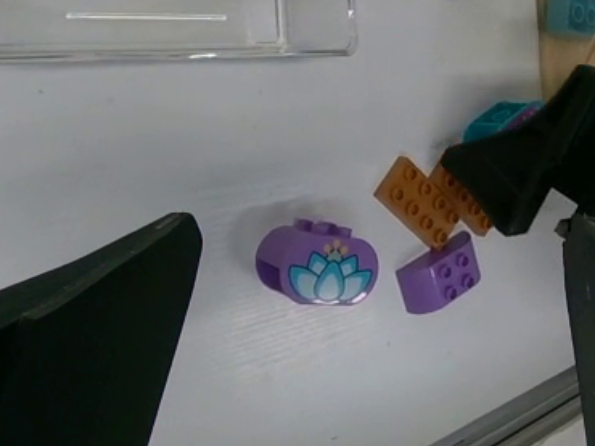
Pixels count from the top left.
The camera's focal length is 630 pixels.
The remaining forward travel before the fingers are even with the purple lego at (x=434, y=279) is 117 millimetres.
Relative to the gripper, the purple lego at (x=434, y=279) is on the right.
